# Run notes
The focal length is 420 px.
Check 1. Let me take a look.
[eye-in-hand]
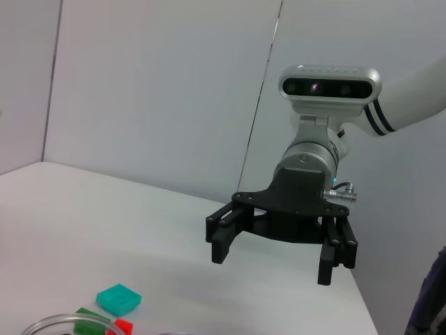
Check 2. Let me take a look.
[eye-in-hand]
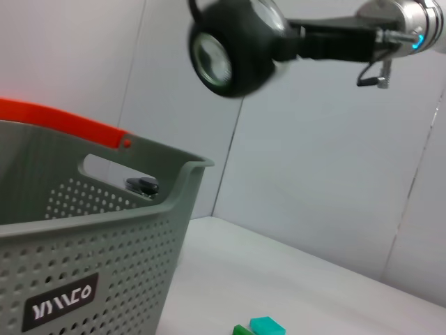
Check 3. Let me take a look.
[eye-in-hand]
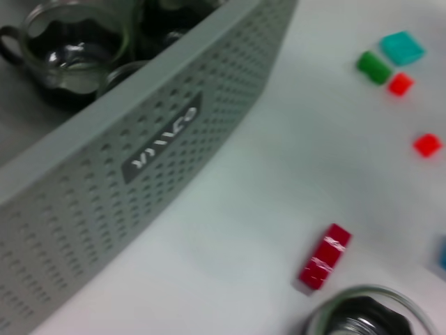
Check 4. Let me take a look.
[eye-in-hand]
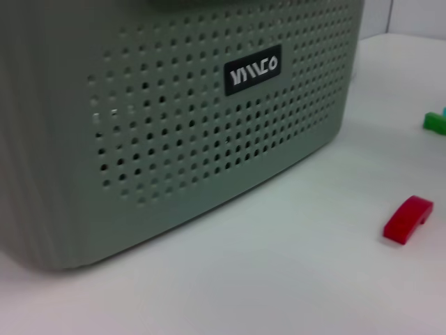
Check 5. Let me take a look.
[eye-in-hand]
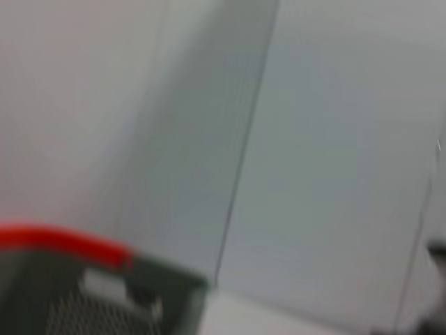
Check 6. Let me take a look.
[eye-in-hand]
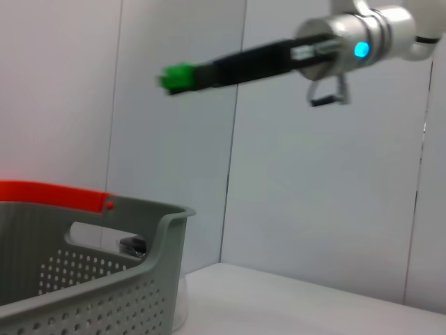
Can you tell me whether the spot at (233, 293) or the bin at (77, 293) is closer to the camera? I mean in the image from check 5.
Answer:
the bin at (77, 293)
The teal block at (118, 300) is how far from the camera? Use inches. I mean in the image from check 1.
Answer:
about 16.6 inches
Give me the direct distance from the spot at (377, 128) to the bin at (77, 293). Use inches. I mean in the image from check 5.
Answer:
about 26.2 inches
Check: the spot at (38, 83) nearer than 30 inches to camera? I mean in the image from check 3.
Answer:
yep
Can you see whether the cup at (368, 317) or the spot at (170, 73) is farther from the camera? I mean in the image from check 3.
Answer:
the cup at (368, 317)
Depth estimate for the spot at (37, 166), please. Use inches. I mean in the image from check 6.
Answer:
about 21.0 inches
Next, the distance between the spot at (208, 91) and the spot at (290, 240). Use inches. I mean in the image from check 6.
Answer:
about 14.3 inches
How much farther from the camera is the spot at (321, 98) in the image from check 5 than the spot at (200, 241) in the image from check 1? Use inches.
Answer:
11.6 inches
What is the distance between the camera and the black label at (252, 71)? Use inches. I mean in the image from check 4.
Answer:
about 11.4 inches
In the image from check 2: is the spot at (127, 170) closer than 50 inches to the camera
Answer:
yep
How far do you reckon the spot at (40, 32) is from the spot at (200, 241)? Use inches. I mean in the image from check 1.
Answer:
about 18.1 inches
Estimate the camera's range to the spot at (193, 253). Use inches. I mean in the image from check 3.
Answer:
about 11.5 inches
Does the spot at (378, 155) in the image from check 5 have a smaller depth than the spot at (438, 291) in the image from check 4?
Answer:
nope
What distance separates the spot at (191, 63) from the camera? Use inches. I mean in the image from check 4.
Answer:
about 9.9 inches
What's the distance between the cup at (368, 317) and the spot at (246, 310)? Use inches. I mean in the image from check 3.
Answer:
about 3.1 inches
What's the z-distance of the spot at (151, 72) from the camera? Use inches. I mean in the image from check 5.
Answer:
about 25.4 inches
